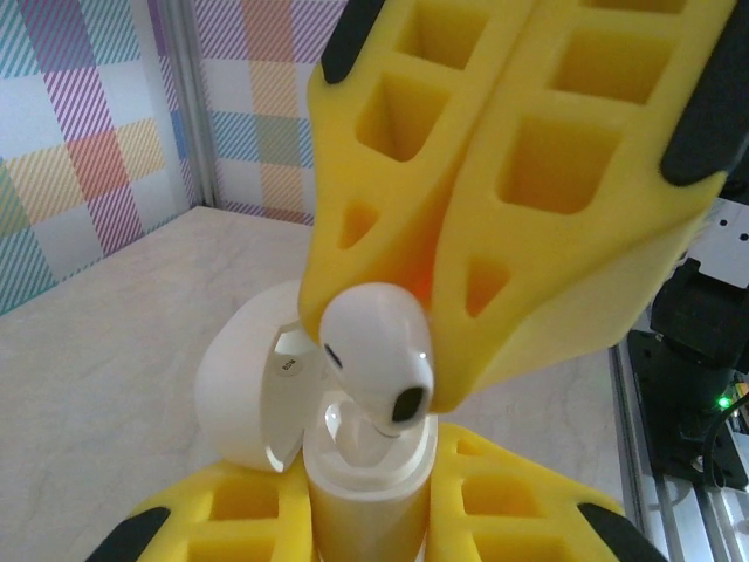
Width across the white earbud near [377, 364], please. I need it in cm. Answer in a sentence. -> The estimated width of the white earbud near [377, 364] is 1.2 centimetres.
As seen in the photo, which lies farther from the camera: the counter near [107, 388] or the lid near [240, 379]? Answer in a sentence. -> Depth comparison of the counter near [107, 388] and the lid near [240, 379]: the farther is the counter.
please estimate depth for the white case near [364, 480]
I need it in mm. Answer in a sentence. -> The white case near [364, 480] is at a depth of 62 millimetres.
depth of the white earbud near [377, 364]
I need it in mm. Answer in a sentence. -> The estimated depth of the white earbud near [377, 364] from the camera is 50 millimetres.
